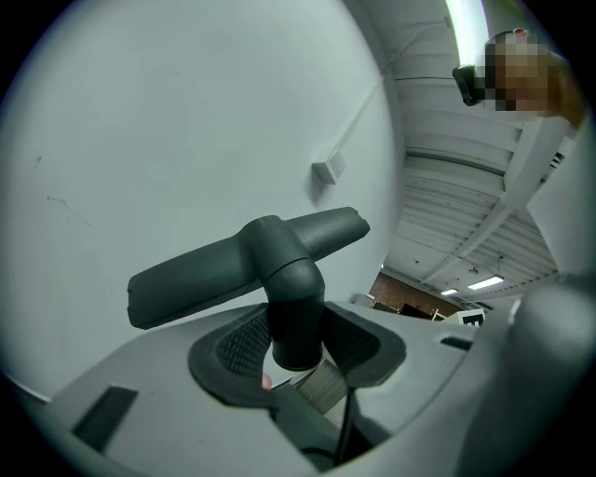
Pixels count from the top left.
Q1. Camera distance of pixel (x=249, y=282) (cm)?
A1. 10.4 cm

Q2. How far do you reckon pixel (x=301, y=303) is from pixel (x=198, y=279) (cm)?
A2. 8.0 cm

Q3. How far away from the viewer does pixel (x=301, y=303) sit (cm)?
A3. 9.0 cm

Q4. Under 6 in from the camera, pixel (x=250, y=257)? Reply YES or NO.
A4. YES

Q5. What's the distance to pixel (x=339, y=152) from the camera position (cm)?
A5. 34.7 cm

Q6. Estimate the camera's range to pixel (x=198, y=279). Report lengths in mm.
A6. 93 mm

